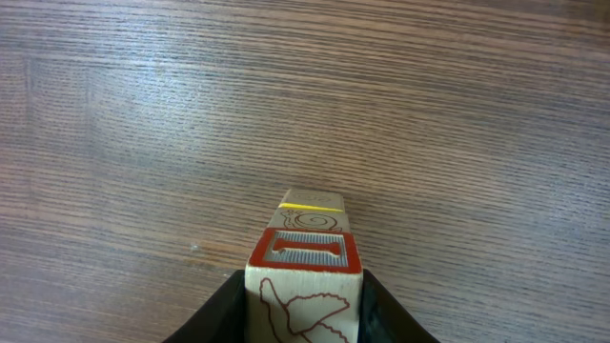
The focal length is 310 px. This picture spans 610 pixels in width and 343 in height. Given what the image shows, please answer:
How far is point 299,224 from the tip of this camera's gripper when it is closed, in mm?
25

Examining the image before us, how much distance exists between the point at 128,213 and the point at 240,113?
9.1 centimetres

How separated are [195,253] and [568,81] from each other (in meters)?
0.22

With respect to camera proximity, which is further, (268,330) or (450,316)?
(450,316)

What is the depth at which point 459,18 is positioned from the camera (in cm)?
14.9

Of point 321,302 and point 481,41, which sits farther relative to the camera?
point 481,41

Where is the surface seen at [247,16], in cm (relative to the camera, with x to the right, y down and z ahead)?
(-2.8, -7.9, 15.8)

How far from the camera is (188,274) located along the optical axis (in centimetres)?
18.4

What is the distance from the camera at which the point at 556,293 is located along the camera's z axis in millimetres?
166

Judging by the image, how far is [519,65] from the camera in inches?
5.90

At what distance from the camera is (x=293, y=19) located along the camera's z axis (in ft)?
0.51

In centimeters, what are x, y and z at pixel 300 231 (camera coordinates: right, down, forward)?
(0.0, 2.0, 10.4)

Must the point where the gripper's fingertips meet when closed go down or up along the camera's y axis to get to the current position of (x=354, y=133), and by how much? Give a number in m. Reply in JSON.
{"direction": "up", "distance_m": 0.054}

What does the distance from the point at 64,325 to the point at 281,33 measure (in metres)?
0.23

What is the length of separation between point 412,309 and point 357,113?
0.11 meters

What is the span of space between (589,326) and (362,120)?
0.17m

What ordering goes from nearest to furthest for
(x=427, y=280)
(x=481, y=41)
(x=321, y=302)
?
(x=321, y=302) < (x=481, y=41) < (x=427, y=280)

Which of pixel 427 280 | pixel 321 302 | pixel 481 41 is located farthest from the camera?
pixel 427 280

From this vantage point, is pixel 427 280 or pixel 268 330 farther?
pixel 427 280

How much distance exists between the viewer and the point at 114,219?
7.20 inches

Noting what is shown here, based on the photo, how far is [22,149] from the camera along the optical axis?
181 mm

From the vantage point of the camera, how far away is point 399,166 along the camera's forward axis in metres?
0.16

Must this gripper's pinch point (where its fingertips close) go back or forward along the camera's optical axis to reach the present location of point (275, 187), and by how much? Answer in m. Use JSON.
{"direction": "forward", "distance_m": 0.075}

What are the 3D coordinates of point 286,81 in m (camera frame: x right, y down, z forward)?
(-0.008, -0.047, 0.161)

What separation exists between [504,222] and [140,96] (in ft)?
0.68

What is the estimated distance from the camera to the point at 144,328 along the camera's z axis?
0.19 meters

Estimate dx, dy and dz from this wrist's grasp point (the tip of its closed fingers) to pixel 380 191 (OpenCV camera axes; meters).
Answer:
(0.042, -0.024, 0.069)
